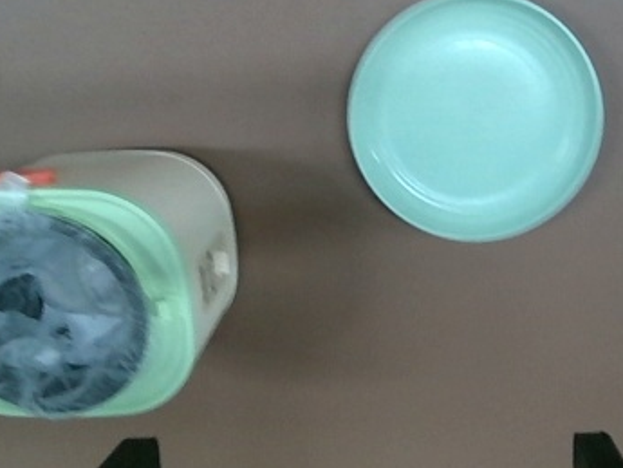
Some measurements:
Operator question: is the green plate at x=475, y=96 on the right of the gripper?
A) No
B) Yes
B) Yes
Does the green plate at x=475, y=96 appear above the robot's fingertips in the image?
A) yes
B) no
A) yes
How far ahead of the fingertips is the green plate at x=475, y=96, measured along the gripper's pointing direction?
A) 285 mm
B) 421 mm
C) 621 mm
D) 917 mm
B) 421 mm
